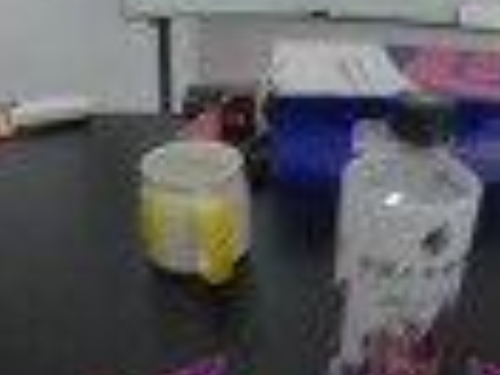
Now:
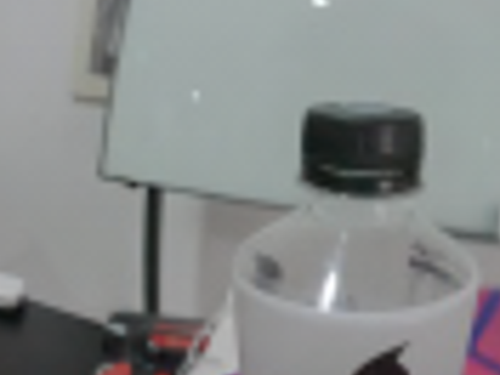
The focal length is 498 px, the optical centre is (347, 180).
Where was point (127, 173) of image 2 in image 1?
[149, 9]
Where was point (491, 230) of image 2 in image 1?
[454, 20]
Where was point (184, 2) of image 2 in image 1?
out of view
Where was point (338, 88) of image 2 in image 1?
out of view
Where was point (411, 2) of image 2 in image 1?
out of view
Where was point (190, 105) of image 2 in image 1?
out of view
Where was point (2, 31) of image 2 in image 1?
out of view
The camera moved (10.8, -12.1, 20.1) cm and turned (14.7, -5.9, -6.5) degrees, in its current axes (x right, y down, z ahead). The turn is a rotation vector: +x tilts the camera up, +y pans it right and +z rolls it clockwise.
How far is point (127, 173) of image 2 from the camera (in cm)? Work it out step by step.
Match in image 1: (149, 9)
Lens distortion: too large to triangulate
Depth by eye ≈ 82.2 cm
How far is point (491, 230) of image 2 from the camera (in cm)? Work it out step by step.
Match in image 1: (454, 20)
Lens distortion: too large to triangulate
Depth by eye ≈ 80.6 cm
